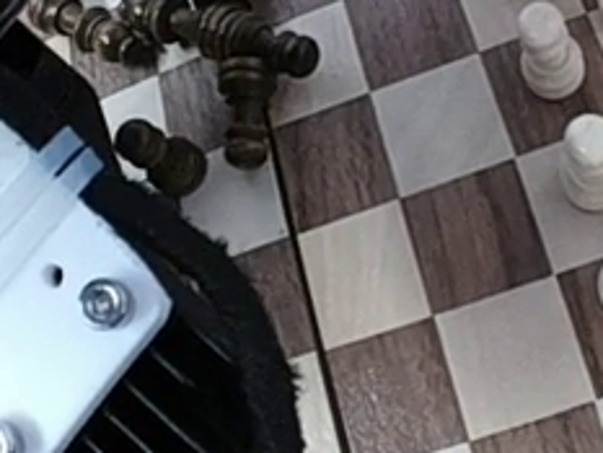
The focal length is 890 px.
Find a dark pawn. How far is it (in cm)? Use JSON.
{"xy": [177, 166], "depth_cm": 23.1}
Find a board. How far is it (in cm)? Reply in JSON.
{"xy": [487, 407], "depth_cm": 19.5}
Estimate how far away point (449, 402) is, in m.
0.197
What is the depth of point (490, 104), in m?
0.220
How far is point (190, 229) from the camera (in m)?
0.118
